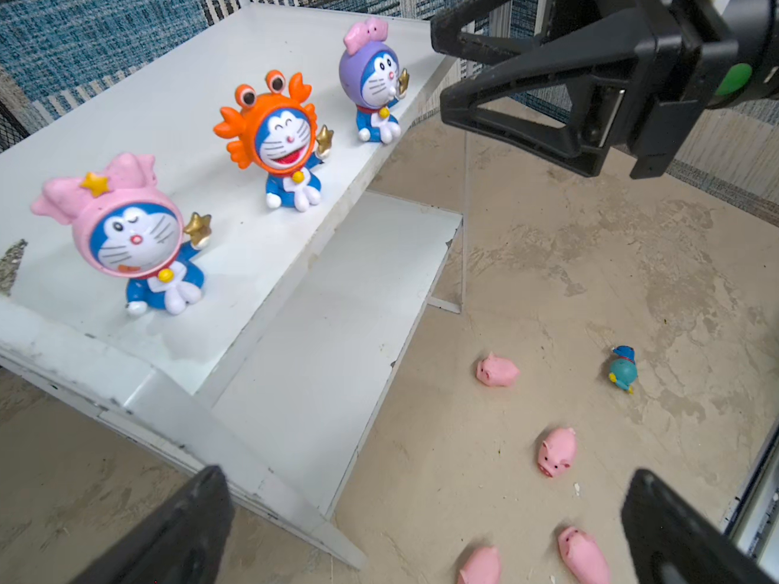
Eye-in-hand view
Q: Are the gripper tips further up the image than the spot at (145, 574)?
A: yes
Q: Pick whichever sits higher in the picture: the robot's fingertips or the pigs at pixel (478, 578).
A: the robot's fingertips
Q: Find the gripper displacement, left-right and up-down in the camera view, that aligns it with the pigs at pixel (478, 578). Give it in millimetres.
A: 43 mm right, 291 mm down
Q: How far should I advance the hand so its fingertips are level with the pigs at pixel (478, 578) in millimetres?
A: 130 mm
